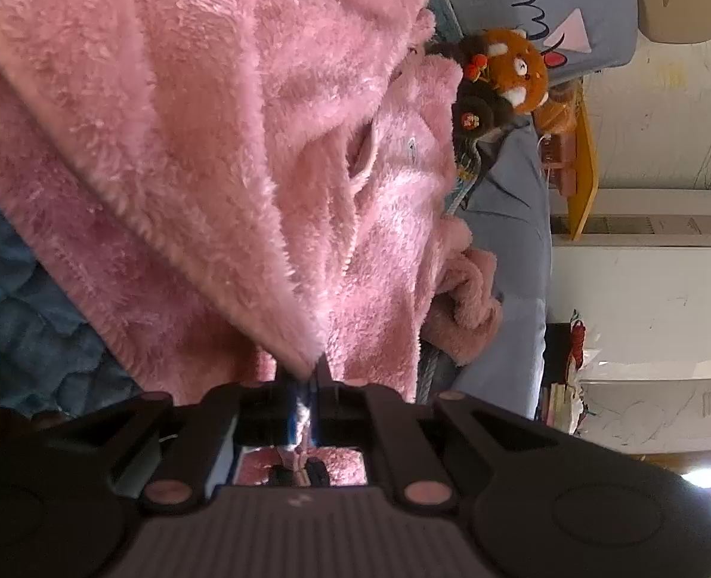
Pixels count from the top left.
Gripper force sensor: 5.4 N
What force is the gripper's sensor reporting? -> The gripper's sensor is reporting a force of 5.4 N.
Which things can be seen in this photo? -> A pink fluffy garment, a red panda plush toy, a blue-grey cushion with a printed design, bedding and a black gripper are in view.
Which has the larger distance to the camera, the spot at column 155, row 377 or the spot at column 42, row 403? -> the spot at column 155, row 377
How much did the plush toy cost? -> The photo can't tell us what the plush toy cost.
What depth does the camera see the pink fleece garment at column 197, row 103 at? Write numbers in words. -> twelve centimetres
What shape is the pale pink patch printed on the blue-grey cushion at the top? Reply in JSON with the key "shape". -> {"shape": "triangle"}
